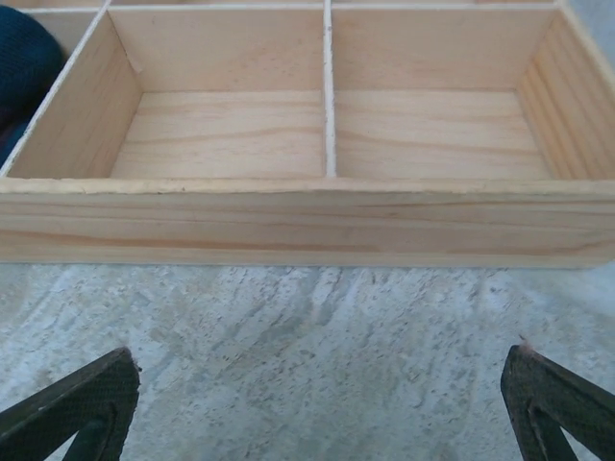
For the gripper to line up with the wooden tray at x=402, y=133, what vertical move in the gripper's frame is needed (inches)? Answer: up by 1.3
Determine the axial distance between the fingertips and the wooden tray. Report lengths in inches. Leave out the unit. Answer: 5.1
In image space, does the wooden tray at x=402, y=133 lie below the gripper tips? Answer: no
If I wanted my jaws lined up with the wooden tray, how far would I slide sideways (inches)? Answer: right by 1.7
